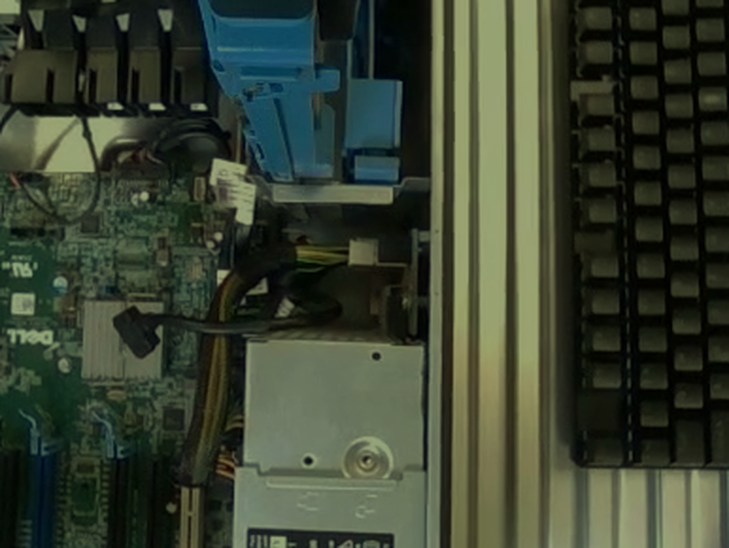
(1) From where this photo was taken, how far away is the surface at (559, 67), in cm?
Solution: 43.1 cm
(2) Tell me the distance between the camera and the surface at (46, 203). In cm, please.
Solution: 41.2 cm
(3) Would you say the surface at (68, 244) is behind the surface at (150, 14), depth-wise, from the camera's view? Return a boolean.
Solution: true
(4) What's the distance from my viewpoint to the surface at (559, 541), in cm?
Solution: 42.9 cm
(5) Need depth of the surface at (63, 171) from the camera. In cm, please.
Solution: 42.7 cm
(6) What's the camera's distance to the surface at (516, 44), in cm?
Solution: 43.1 cm
